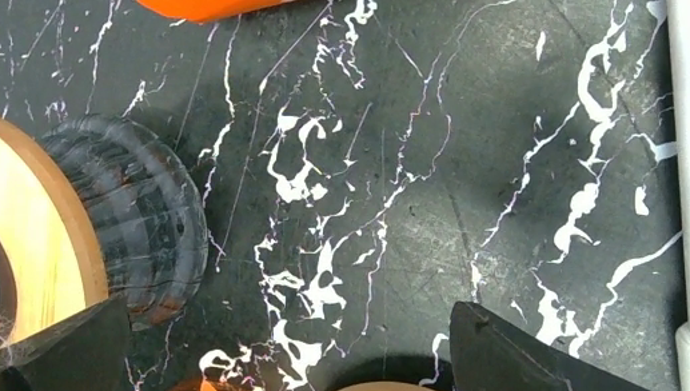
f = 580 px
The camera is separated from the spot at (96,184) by 9 in.
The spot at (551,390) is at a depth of 3 in.
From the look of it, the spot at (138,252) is 9 in from the camera.
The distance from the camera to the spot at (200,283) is 12 in.
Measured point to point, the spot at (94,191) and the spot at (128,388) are 6 in apart.
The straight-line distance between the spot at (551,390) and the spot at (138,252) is 8 in.
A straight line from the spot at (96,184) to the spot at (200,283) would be 3 in long.
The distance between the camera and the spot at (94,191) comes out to 9 in.
